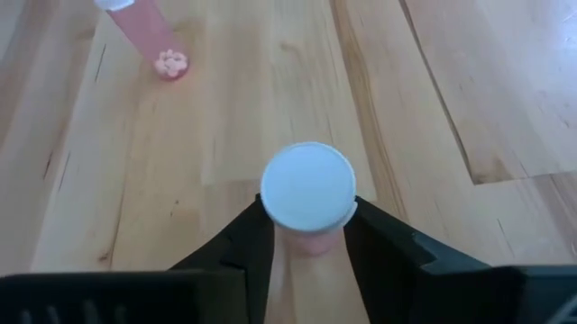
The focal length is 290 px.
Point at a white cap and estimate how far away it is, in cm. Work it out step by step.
Position in the image: (307, 184)
Edges: (261, 187), (355, 187)
Size in pixels = 355 - 261 = 94 px
Real size ~ 2.6 cm
Depth = focal length * real size / size in pixels = 290 * 2.6 / 94 = 8.0 cm
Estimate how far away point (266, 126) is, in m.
0.16
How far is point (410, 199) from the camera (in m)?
0.13
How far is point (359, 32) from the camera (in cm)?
18.0
